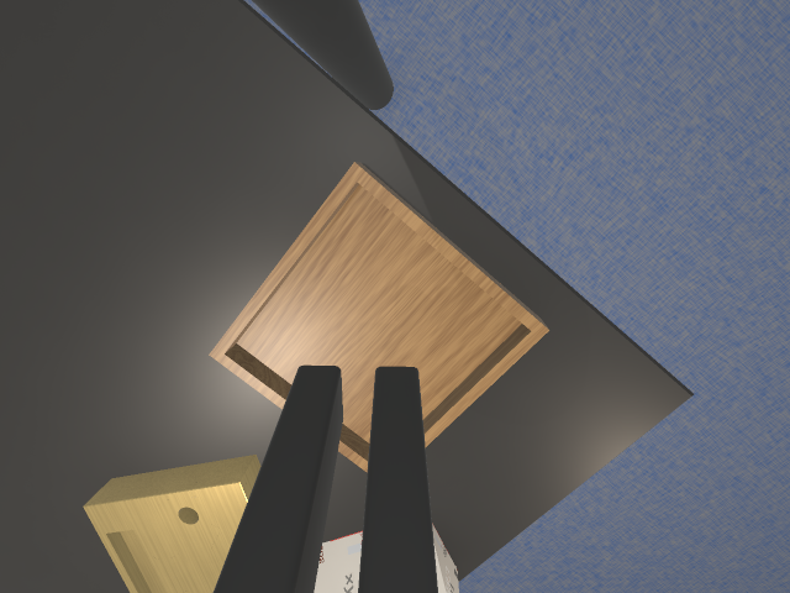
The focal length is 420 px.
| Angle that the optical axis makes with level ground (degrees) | 72 |
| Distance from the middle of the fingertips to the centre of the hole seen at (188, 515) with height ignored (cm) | 20.8 |
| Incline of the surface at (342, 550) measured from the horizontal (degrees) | 47 |
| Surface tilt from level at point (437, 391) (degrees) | 0 |
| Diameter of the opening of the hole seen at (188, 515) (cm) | 1.4 |
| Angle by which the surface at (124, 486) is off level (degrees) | 90 |
